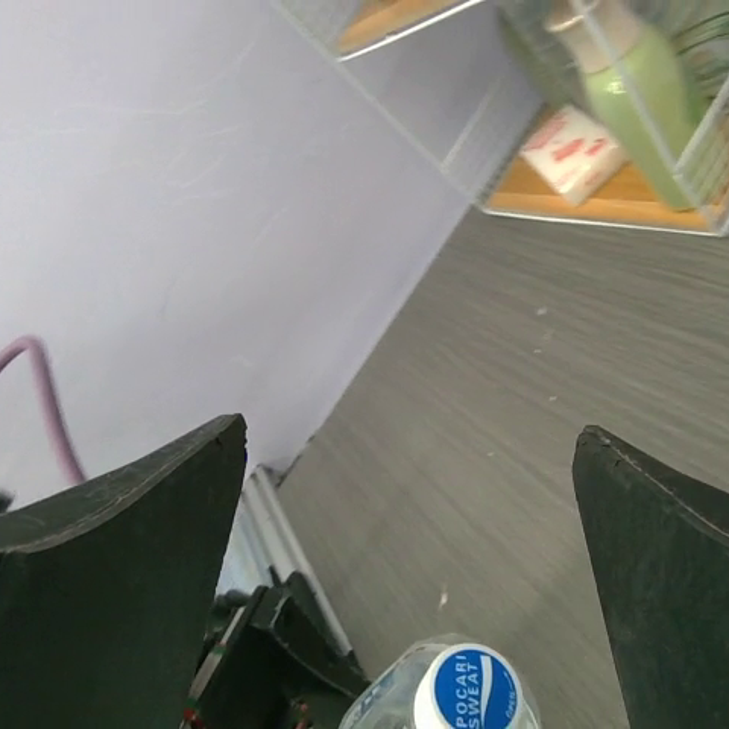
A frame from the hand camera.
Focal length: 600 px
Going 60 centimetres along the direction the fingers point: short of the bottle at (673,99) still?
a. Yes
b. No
b. No
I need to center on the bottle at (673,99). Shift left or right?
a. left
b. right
b. right
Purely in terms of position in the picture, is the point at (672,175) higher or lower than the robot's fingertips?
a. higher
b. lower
a. higher
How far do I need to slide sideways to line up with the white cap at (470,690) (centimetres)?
right by 1.8 centimetres
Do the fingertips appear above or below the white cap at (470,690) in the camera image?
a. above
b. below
a. above
